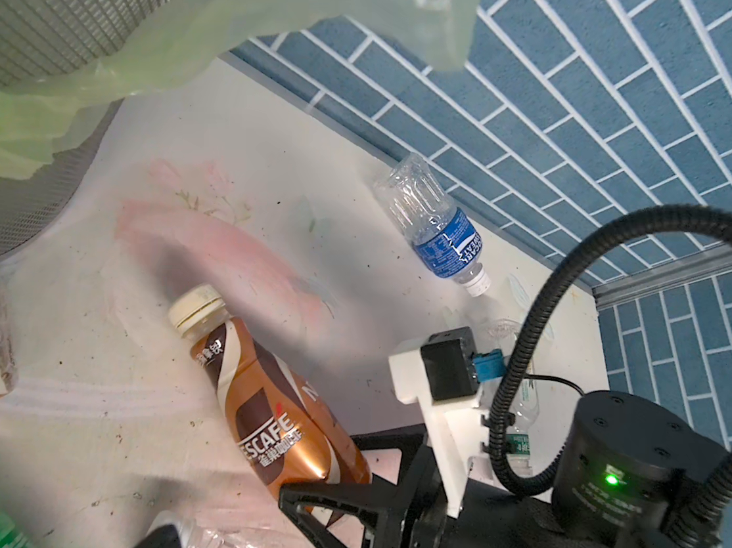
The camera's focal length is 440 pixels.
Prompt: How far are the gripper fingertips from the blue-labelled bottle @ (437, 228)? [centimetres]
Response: ~39.1 centimetres.

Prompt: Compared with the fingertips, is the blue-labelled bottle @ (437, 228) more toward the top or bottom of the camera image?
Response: Top.

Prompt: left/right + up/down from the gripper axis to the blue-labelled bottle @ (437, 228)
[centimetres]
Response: Right by 4.8 centimetres and down by 7.2 centimetres.

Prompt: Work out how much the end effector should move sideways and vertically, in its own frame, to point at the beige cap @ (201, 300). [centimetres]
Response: Left by 12.4 centimetres and down by 4.9 centimetres.

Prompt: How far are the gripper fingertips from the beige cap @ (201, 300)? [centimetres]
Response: ~23.5 centimetres.

